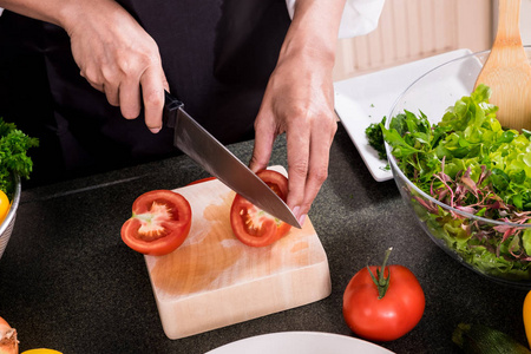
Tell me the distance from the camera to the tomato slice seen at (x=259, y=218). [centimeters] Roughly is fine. roughly 95cm
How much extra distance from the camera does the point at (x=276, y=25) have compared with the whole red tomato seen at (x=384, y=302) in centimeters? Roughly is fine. roughly 30cm
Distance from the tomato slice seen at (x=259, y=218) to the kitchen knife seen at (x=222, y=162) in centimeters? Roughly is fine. roughly 7cm
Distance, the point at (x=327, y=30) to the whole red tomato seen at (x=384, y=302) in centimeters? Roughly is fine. roughly 31cm
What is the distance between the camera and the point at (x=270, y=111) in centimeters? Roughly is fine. roughly 95cm
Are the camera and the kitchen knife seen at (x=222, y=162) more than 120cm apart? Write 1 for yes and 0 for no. 0
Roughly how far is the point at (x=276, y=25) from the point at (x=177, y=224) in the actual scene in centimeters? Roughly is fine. roughly 34cm
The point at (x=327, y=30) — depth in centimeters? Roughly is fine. roughly 100cm
